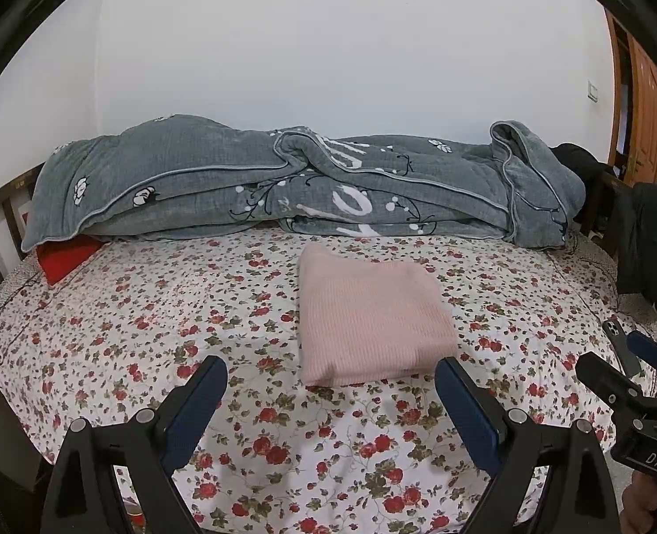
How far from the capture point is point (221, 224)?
644mm

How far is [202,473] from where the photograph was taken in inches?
8.37

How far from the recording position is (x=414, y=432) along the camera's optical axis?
247 mm

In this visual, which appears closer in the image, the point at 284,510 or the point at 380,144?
the point at 284,510

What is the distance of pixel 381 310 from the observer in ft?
1.133

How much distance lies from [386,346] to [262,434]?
17.2 centimetres

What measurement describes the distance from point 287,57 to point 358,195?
0.573m

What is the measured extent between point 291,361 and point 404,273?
0.231 meters

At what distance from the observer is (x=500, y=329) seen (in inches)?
14.21

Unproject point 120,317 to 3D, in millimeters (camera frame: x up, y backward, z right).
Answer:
(-85, -389, -386)

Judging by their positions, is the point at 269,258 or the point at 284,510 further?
the point at 269,258

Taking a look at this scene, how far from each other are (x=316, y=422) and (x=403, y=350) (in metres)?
0.127

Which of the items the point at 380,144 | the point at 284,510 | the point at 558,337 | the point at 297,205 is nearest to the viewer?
the point at 284,510

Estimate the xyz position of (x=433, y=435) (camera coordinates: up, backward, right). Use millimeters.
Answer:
(-186, -243, 117)

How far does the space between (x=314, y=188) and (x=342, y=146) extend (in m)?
0.222

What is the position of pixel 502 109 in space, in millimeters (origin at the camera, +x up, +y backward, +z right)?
(628, -764, 673)

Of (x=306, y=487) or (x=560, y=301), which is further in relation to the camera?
(x=560, y=301)

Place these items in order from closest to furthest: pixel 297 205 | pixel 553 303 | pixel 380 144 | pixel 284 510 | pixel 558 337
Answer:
pixel 284 510 < pixel 558 337 < pixel 553 303 < pixel 297 205 < pixel 380 144

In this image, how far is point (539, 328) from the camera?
1.167 feet

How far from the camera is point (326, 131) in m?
0.841

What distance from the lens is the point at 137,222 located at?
56.9 centimetres

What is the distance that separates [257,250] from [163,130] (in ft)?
1.475

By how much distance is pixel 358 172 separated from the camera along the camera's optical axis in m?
0.633
